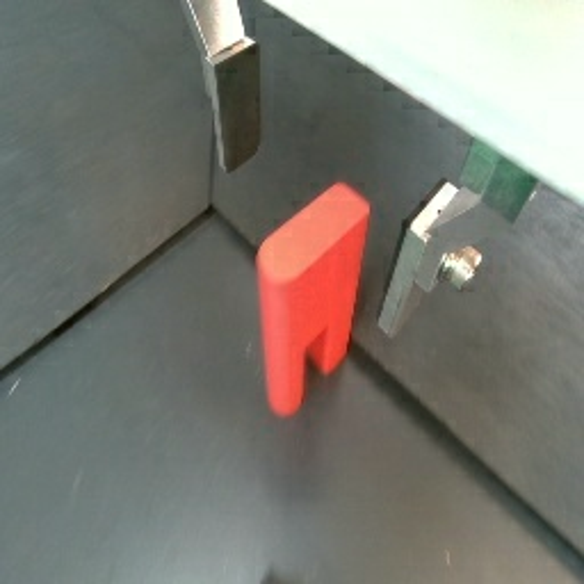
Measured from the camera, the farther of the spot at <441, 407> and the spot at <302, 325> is the spot at <441, 407>.
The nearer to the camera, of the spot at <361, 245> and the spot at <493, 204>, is the spot at <493, 204>.
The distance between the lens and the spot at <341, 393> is 24.3 centimeters.
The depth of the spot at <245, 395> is 24.3 centimeters.
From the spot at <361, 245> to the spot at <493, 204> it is 10.0 centimeters.
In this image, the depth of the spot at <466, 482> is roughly 21.3 centimeters.
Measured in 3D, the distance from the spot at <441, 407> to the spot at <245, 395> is 12.6 centimeters.
